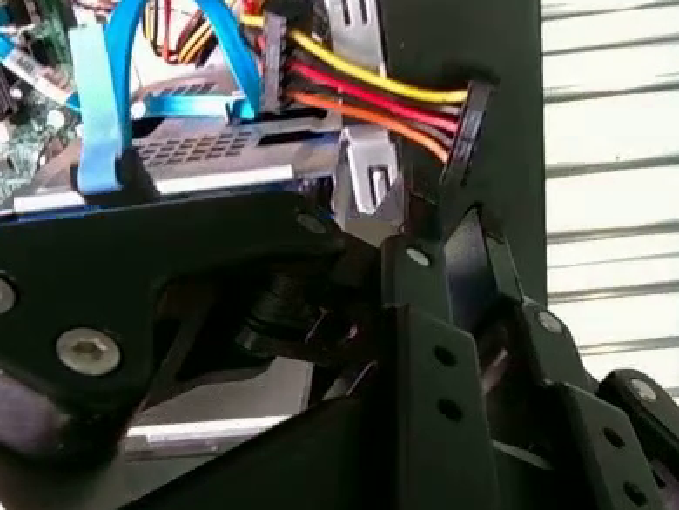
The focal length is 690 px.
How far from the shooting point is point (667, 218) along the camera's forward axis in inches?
14.36

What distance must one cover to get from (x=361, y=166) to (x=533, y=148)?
4.4 cm

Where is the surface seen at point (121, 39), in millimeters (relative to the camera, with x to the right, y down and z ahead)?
(-47, -47, 154)

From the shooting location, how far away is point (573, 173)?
0.357m

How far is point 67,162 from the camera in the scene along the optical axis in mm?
244

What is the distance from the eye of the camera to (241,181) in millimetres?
208

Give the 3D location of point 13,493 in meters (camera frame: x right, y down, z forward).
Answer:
(-0.031, 0.023, 0.067)

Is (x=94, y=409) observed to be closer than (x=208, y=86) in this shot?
Yes

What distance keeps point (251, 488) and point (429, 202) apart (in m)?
0.094

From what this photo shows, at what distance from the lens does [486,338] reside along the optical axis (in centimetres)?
12.7

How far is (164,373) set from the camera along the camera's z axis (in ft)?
0.324

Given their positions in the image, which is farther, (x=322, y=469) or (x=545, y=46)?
(x=545, y=46)

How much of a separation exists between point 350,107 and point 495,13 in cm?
3.9

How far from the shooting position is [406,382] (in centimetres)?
8.4

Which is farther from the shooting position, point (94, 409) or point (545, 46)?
point (545, 46)

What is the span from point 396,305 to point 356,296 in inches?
0.53

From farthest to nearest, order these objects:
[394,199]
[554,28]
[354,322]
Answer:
[554,28], [394,199], [354,322]

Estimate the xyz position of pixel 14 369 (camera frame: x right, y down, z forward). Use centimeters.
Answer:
(-3.1, 1.1, 6.7)

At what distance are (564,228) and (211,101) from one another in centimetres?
20.9

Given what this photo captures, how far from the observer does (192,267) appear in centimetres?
9.3

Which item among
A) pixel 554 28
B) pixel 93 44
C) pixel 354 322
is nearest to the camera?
pixel 354 322

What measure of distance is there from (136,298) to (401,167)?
10.7 centimetres

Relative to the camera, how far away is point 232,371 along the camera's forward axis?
0.363 feet
